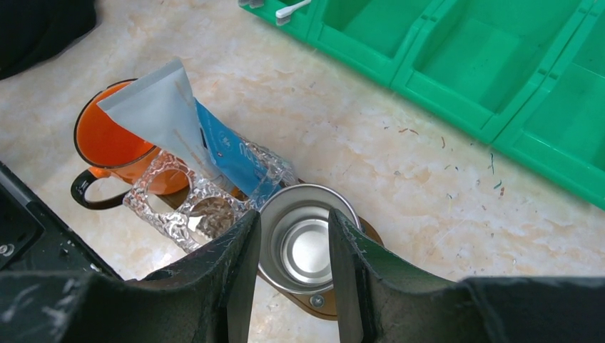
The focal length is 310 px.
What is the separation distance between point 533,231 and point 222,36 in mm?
449

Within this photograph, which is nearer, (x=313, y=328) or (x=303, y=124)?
(x=313, y=328)

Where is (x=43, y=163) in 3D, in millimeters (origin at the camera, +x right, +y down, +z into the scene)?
(-333, -13, 391)

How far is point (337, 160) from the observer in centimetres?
35.3

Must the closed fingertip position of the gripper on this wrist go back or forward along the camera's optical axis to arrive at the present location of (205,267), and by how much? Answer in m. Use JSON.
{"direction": "back", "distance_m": 0.070}

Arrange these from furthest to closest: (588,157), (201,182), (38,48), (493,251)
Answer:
(38,48)
(588,157)
(493,251)
(201,182)

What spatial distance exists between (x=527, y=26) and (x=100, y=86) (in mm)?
559

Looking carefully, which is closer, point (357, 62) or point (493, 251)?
point (493, 251)

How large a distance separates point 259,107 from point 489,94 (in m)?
0.28

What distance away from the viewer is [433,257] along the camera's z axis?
1.002ft

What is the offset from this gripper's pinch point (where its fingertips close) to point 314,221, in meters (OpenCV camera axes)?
(0.014, 0.020, 0.111)

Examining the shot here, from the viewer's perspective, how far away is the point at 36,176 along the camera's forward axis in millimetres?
385

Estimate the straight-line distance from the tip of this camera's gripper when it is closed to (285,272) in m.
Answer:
0.12

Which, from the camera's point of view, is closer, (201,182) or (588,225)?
(201,182)

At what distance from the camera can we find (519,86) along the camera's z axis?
0.30 meters

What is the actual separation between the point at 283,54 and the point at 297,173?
0.568ft

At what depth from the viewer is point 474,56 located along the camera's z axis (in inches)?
15.04

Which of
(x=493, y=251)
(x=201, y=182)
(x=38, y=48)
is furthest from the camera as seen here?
(x=38, y=48)

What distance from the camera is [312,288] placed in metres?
0.22

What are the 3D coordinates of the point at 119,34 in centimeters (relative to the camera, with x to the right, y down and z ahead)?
(-27.7, -21.0, 46.1)

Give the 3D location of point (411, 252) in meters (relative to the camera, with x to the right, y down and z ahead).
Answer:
(0.109, 0.079, 0.309)

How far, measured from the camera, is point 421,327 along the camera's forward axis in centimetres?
4.6

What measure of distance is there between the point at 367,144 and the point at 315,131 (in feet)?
0.20

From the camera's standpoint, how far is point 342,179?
13.54 inches

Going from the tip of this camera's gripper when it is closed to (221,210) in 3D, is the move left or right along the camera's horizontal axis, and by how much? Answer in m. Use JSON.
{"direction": "left", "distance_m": 0.058}

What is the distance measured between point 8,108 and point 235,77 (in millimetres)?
328

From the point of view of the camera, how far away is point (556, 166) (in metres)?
0.29
